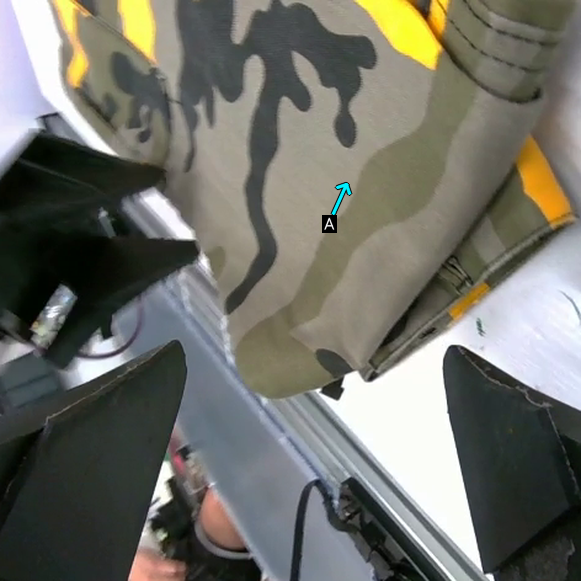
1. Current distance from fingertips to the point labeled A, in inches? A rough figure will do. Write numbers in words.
three inches
